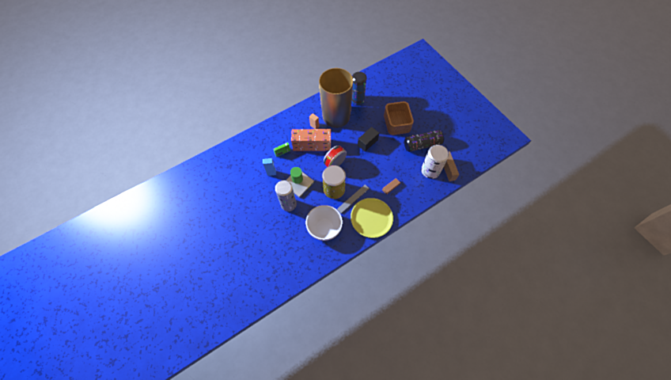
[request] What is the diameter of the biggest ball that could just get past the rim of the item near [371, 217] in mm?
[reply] 133
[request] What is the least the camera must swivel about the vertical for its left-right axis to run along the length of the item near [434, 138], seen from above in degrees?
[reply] 14
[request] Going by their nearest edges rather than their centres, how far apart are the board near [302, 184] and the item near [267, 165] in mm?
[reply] 46
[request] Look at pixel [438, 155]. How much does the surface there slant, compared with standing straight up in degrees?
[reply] 89
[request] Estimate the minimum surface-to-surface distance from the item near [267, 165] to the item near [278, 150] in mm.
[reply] 54
